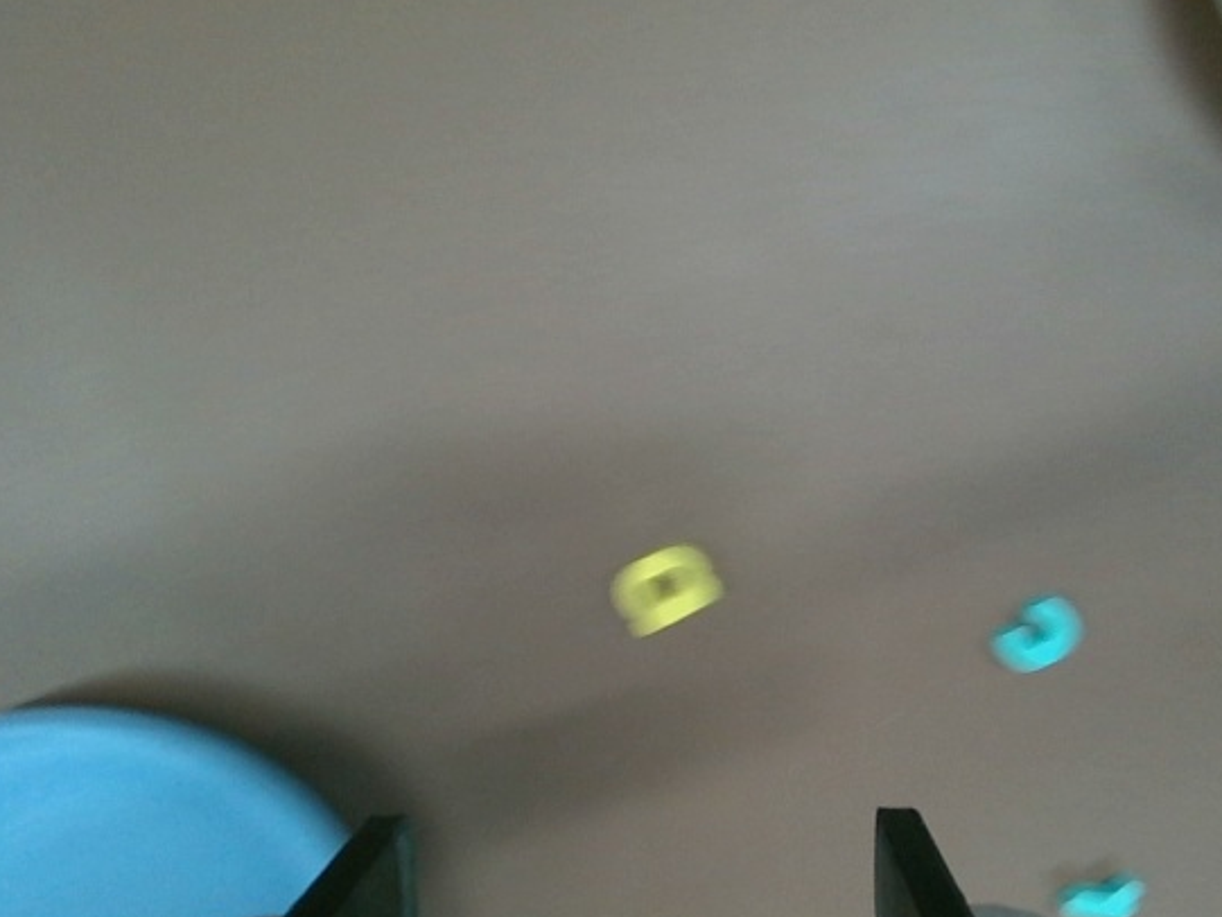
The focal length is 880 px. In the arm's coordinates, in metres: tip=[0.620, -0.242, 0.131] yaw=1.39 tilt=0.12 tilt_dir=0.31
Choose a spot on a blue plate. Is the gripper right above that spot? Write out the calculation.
Blue plate: at (132, 832)
Spot straight below the gripper: (648, 611)
Offset right in the image ≈ -0.182 m
Offset up in the image ≈ -0.073 m
Image right, in the arm's axes = (cos(yaw), sin(yaw)) = (cos(1.39), sin(1.39)) = (0.180, 0.984)
Image up, in the arm's axes = (-sin(yaw), cos(yaw)) = (-0.984, 0.180)
Move = offset right · image right + offset up · image up = -0.182 · (0.180, 0.984) + (-0.073) · (-0.984, 0.180) = (0.039, -0.192) m
Goal = tip + move = (0.620, -0.242) + (0.039, -0.192) = (0.659, -0.434) m
Length of the move = √(0.039² + (-0.192)²) = 0.196 m
Lined up (within 0.02 m)? 0.196 ≥ 0.02, so no
